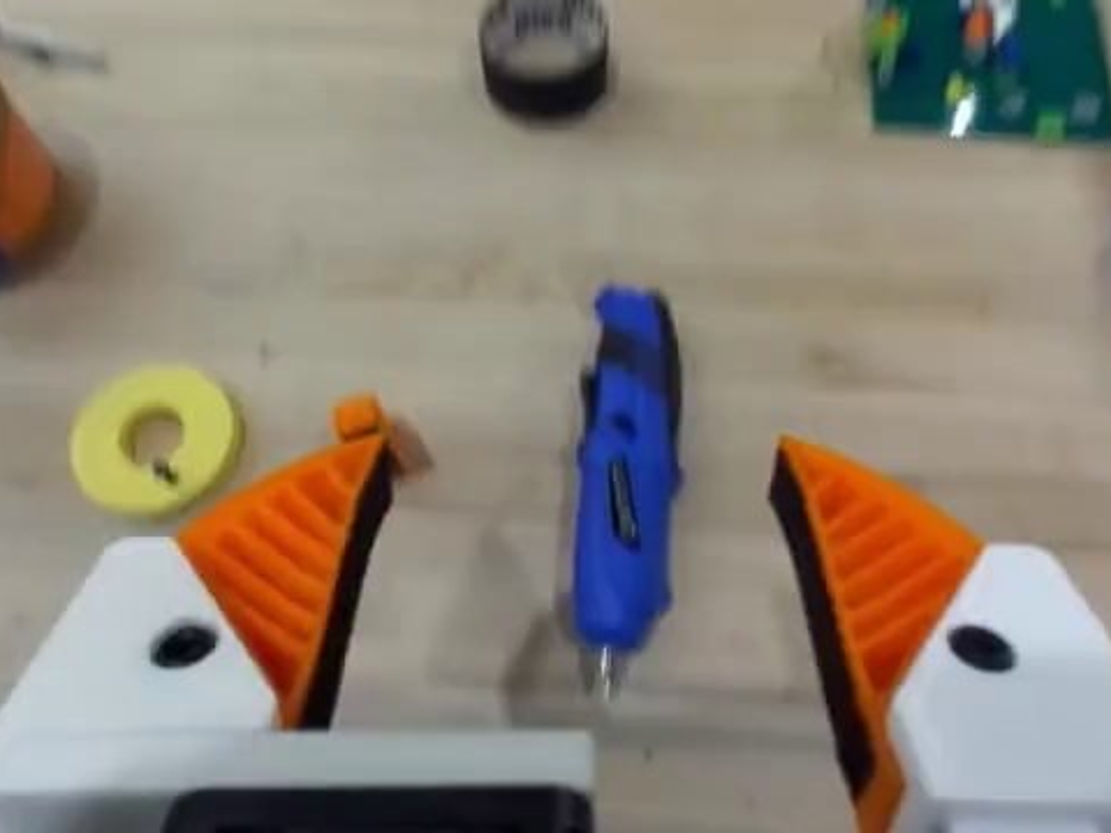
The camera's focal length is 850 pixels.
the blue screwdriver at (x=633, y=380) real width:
0.05m.
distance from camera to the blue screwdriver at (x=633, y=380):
0.45m.
